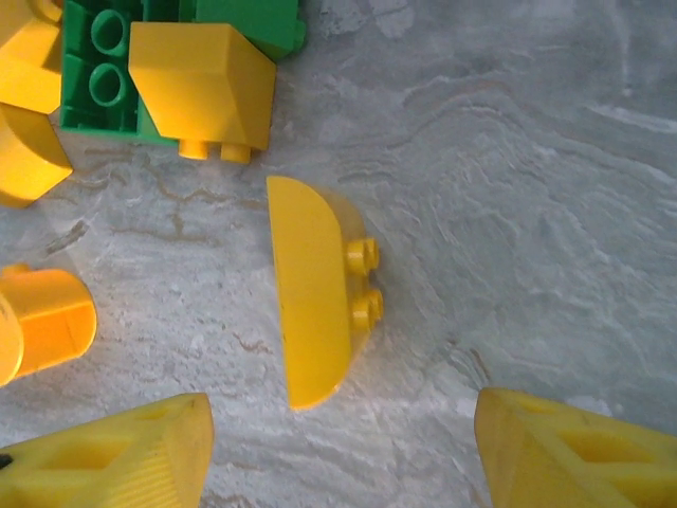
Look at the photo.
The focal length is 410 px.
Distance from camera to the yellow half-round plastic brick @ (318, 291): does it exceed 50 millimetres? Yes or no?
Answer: Yes.
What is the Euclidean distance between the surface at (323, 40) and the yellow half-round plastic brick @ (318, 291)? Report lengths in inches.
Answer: 3.3 inches or so.
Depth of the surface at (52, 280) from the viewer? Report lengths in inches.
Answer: Around 6.2 inches.
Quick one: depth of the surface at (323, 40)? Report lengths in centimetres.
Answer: Close to 13.3 centimetres.
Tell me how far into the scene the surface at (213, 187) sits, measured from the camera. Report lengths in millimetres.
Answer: The surface at (213, 187) sits about 148 millimetres away.
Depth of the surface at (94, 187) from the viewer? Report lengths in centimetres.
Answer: 16.1 centimetres from the camera.
